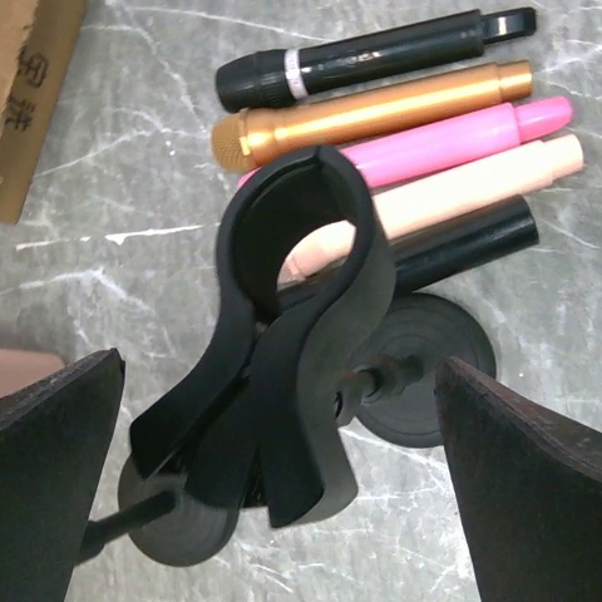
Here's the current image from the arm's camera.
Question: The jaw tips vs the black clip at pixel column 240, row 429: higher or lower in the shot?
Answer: In the shot, the jaw tips appear higher than the black clip at pixel column 240, row 429.

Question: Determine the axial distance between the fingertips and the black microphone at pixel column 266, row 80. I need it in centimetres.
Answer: I'd say 30.9 centimetres.

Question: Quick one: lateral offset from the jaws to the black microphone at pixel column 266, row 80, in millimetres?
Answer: It comes to 22 millimetres left.

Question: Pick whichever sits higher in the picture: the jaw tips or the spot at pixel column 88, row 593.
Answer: The jaw tips are higher in the picture.

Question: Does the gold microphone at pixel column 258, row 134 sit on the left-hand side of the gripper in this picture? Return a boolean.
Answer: True

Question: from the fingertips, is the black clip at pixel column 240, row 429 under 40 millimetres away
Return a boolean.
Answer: True

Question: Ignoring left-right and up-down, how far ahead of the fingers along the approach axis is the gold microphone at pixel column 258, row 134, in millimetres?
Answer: Close to 271 millimetres.

